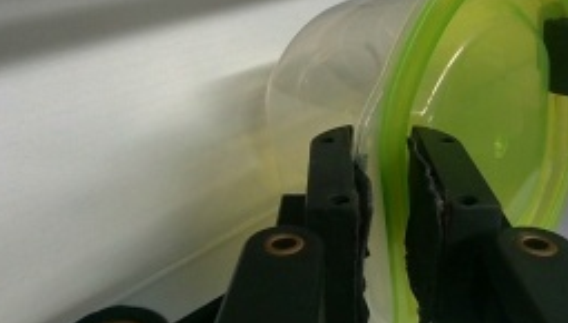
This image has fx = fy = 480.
- Depth estimate for the point at (x=312, y=235), please. Measure in cm. Round it. Leave out the unit.
= 7
- What's the depth to the point at (x=201, y=65)? Measure in cm. Round it. Leave out the unit.
= 18
- How far is the point at (x=210, y=83) from where the picture was taken? Measure in cm. Round it. Leave out the unit.
= 17
